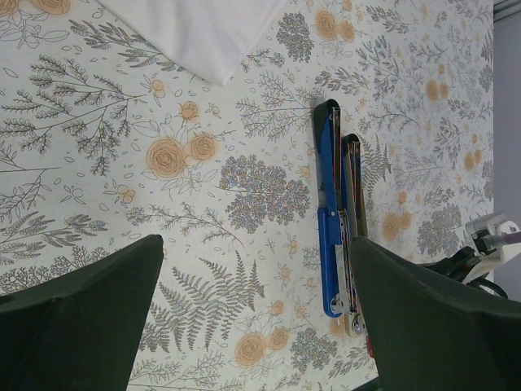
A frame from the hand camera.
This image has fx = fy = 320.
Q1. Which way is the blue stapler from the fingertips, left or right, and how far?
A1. Right: 10.9 centimetres

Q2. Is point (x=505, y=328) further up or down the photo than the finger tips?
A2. Down

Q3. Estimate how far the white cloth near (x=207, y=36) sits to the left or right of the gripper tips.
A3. Left: 4.9 centimetres

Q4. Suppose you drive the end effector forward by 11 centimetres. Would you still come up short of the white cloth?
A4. Yep

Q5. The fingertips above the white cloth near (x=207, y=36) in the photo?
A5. Nope

